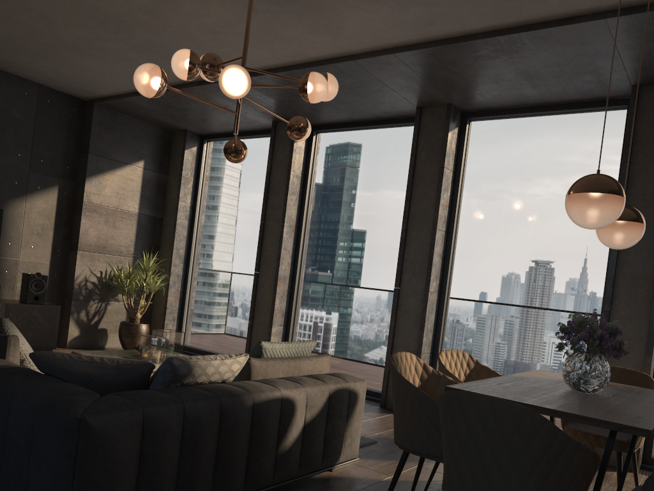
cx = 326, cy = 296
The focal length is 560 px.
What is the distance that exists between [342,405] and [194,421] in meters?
1.12

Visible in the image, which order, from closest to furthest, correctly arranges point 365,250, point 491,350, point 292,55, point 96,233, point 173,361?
point 173,361 < point 292,55 < point 491,350 < point 365,250 < point 96,233

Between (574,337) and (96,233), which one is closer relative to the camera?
(574,337)

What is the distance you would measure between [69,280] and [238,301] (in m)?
2.08

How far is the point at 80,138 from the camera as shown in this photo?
6.96 m

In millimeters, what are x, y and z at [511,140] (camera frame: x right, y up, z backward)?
(1740, 1481, -5328)

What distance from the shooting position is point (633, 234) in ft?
9.57

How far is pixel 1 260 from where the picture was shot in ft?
20.9

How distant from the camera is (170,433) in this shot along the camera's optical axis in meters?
2.29

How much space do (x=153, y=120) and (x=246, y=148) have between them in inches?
137

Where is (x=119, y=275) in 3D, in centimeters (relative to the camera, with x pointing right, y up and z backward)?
(-260, 28, -709)

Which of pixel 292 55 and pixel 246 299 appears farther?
pixel 246 299

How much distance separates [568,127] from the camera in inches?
198

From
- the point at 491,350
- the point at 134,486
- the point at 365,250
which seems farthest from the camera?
the point at 365,250

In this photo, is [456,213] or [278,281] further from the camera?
[278,281]

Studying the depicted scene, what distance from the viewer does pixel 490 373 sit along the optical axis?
3549 millimetres

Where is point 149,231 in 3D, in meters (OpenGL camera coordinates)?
(-2.42, 0.89, -7.68)

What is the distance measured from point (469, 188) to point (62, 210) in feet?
15.8

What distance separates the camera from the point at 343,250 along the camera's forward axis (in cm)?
637

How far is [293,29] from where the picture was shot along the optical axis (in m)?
4.32

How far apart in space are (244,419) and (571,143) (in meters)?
3.99

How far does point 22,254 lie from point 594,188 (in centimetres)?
627

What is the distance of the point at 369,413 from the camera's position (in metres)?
5.30
